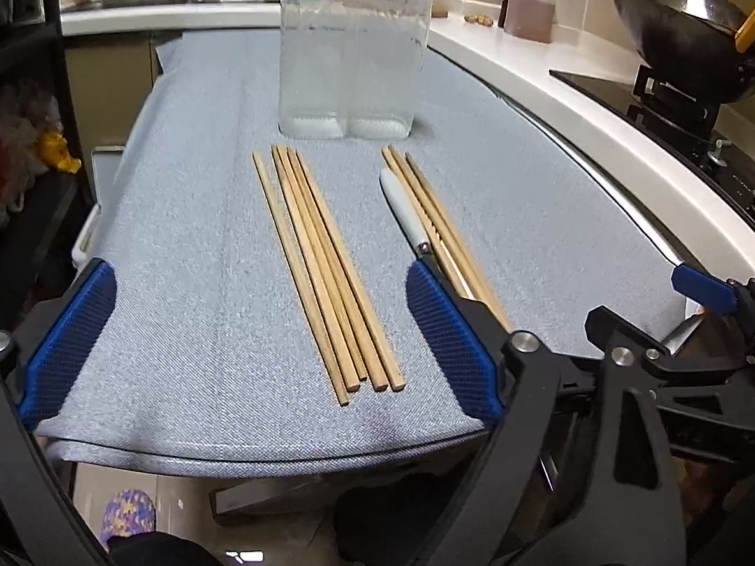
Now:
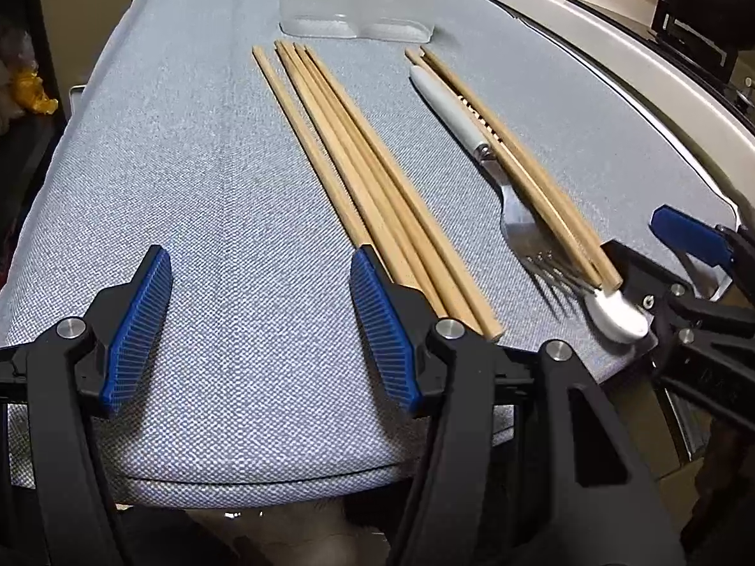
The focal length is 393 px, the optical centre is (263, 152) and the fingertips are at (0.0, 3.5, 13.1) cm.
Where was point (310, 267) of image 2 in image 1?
[276, 334]
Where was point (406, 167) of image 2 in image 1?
[358, 262]
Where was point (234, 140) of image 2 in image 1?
[232, 239]
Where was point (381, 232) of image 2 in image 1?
[327, 313]
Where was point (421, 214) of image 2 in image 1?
[361, 300]
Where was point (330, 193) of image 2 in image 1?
[297, 282]
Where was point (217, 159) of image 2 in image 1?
[219, 254]
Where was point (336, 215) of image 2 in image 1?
[299, 299]
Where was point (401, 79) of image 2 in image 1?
[372, 180]
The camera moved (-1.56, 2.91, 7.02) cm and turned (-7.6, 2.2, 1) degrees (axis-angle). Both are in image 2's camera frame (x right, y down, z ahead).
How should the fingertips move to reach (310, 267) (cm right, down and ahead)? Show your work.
Match in image 1: (276, 334)
Lens distortion: small
Corrected for the turn = (276, 334) rotated by (7.6, -2.2, -1) degrees = (263, 274)
Parallax in x = 263 - 310 = -47 px
Pixels from centre = 263 - 263 = 0 px
Depth = (focal length * move right - pixels from centre * move ahead) / parallax = (393 * (-1.56) - 0 * 7.02) / (-47) = (-613.08 - 0) / (-47) = -613.08 / (-47) = 13.0 cm
Right of the camera = (x - centre x) * depth / focal length = (310 - 263) * 13.0 / 393 = 1.6 cm
Down from the camera = (y - centre y) * depth / focal length = (267 - 152) * 13.0 / 393 = 3.8 cm
Offset = (right, down, depth) - fingertips = (1.6, 3.8, 13.0) - (0.0, 3.5, 13.1) = (1.6, 0.3, -0.1) cm
Would the fingertips close on that exact spot? yes
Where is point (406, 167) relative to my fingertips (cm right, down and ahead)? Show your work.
Match in image 1: (358, 262)
Lens distortion: small
Corrected for the turn = (358, 262) rotated by (7.6, -2.2, -1) degrees = (341, 205)
Parallax in x = 341 - 406 = -65 px
Pixels from centre = 341 - 263 = 78 px
Depth = (focal length * move right - pixels from centre * move ahead) / parallax = (393 * (-1.56) - 78 * 7.02) / (-65) = (-613.08 - 547.56) / (-65) = -1160.64 / (-65) = 17.9 cm
Right of the camera ≈ 6.8 cm
Down from the camera ≈ 0.7 cm
Offset = (right, down, depth) - fingertips = (6.8, 0.7, 17.9) - (0.0, 3.5, 13.1) = (6.8, -2.8, 4.8) cm
Would the fingertips close on that exact spot? no
